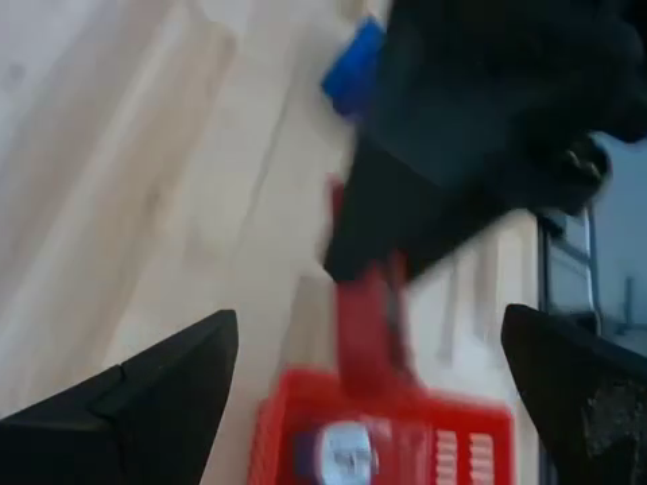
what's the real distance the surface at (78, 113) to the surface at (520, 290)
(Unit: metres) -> 0.358
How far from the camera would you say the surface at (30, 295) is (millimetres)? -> 206
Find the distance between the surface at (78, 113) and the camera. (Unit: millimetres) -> 241
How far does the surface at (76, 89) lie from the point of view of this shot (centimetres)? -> 24.4
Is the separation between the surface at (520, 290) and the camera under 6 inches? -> no
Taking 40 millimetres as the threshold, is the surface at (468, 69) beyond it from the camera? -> yes
